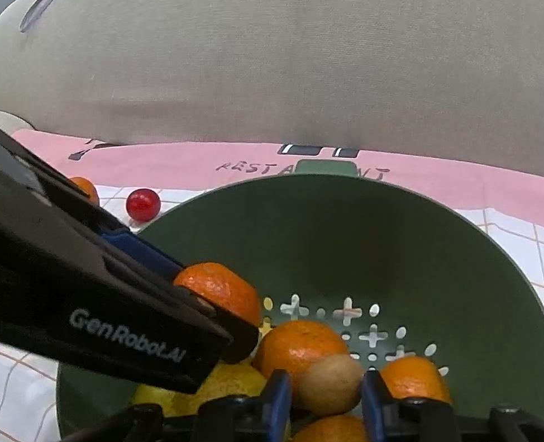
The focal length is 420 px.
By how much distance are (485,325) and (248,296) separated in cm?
10.9

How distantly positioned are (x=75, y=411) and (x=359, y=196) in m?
0.166

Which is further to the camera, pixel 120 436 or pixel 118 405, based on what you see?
pixel 118 405

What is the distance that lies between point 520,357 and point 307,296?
5.19 inches

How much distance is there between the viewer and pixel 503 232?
288 mm

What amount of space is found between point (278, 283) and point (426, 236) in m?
0.090

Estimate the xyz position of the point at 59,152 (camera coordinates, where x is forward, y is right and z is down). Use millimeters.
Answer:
(521, -294, -102)

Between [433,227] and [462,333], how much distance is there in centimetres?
5.5

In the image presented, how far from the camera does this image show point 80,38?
20.83 inches

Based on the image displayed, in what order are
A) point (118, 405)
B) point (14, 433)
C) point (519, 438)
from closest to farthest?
point (519, 438) → point (118, 405) → point (14, 433)

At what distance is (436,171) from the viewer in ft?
1.234

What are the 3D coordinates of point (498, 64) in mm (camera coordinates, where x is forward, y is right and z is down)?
(371, 228, -173)

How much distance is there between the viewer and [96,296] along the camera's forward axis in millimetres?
69

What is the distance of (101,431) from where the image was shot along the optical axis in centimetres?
7.4

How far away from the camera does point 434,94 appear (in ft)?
1.316

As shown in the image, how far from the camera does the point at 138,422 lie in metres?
0.078

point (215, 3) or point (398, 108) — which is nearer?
point (398, 108)

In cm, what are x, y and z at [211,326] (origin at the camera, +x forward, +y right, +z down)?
(9.9, -1.5, 2.5)

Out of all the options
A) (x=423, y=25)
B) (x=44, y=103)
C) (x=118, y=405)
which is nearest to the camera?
(x=118, y=405)

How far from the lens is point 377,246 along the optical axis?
22.0 centimetres

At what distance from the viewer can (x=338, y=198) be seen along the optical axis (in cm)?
21.7

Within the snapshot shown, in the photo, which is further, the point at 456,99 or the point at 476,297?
the point at 456,99

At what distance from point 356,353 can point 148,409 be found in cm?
16.1
